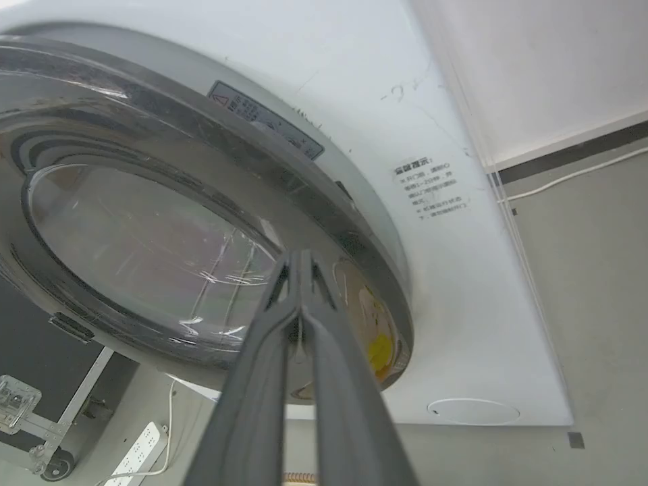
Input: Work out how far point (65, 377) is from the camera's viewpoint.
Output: Point (65, 377) has a depth from the camera of 936 mm.
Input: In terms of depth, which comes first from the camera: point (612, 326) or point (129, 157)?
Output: Comparing point (612, 326) with point (129, 157), the nearer to the camera is point (129, 157).
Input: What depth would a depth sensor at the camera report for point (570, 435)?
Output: From the look of it, point (570, 435) is 465 mm from the camera.
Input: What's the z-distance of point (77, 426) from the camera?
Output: The camera is separated from point (77, 426) by 1052 mm.
